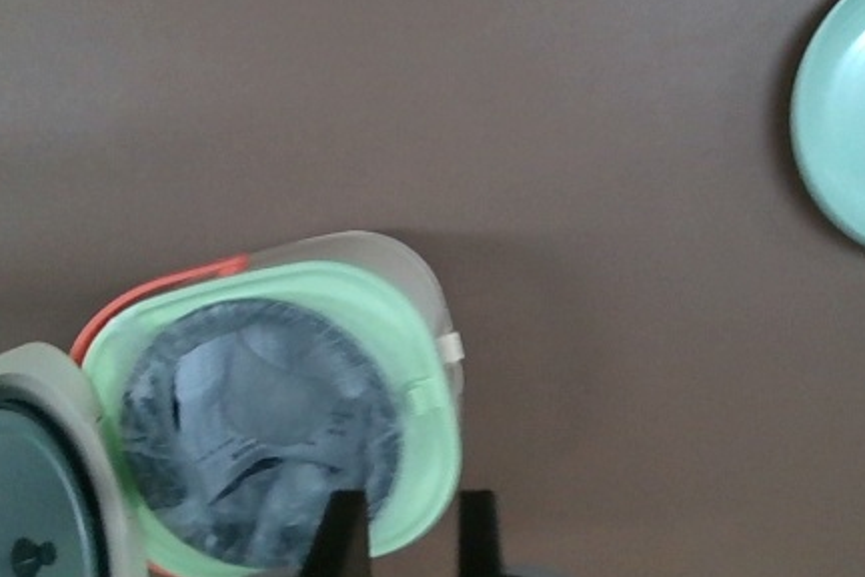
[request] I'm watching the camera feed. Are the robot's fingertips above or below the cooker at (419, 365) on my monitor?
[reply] In the photo, the robot's fingertips are below the cooker at (419, 365).
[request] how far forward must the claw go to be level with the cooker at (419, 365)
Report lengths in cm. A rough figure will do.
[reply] That'd be 22 cm.
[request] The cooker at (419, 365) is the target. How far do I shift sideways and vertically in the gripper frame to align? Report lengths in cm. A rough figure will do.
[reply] Move 1 cm left and 3 cm down.
